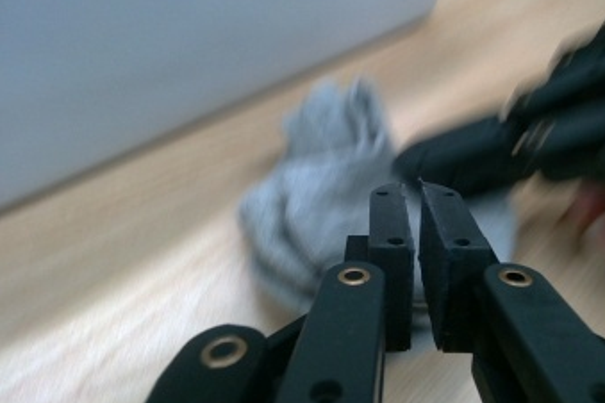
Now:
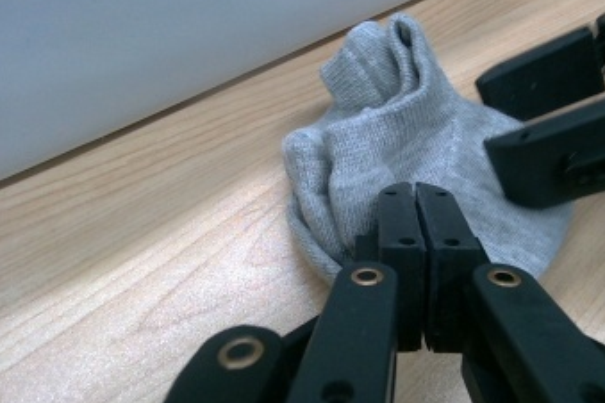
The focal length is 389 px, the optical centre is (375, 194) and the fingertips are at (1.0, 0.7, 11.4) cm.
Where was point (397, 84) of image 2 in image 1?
[352, 141]
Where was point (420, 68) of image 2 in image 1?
[375, 130]
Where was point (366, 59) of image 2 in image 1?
[324, 120]
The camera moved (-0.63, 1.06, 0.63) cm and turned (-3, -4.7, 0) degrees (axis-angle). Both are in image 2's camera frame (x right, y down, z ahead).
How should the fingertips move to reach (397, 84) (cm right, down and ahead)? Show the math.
Same point in image 1: (352, 141)
Lens distortion: small
Without the rotation = (352, 141) rotated by (3, 4.7, 0) degrees = (384, 120)
Disparity in y = 120 - 84 = 36 px
Pixels from centre = 120 - 194 = -74 px
Depth = (focal length * move down - pixels from centre * move ahead) / disparity = (389 * 1.06 - (-74) * 0.63) / 36 = (412.34 - (-46.62)) / 36 = 458.96 / 36 = 12.7 cm
Right of the camera = (x - centre x) * depth / focal length = (397 - 375) * 12.7 / 389 = 0.7 cm
Down from the camera = (y - centre y) * depth / focal length = (84 - 194) * 12.7 / 389 = -3.6 cm
Offset = (right, down, depth) - fingertips = (0.7, -3.6, 12.7) - (1.0, 0.7, 11.4) = (-0.3, -4.3, 1.3) cm
Between the fingers? no
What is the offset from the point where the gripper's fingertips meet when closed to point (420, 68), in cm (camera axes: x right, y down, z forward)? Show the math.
Same point in image 1: (375, 130)
Lens distortion: small
Without the rotation = (375, 130) rotated by (3, 4.7, 0) degrees = (407, 109)
Disparity in y = 109 - 68 = 41 px
Pixels from centre = 109 - 194 = -85 px
Depth = (focal length * move down - pixels from centre * move ahead) / disparity = (389 * 1.06 - (-85) * 0.63) / 41 = (412.34 - (-53.55)) / 41 = 465.89 / 41 = 11.4 cm
Right of the camera = (x - centre x) * depth / focal length = (420 - 375) * 11.4 / 389 = 1.3 cm
Down from the camera = (y - centre y) * depth / focal length = (68 - 194) * 11.4 / 389 = -3.7 cm
Offset = (right, down, depth) - fingertips = (1.3, -3.7, 11.4) - (1.0, 0.7, 11.4) = (0.3, -4.4, 0.0) cm
Between the fingers? no
